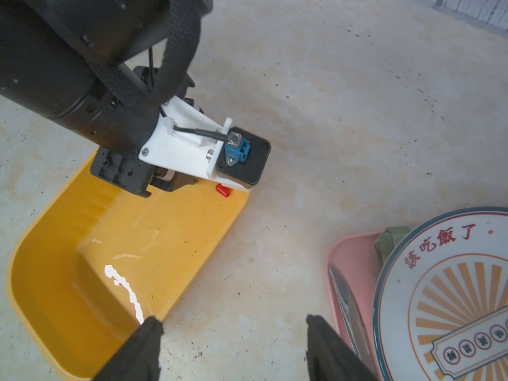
**Teleop here — fingers closer to the pink tray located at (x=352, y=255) or the round printed plate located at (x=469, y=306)? Answer in a sentence.**
Out of the pink tray and the round printed plate, the TCP is closer to the pink tray.

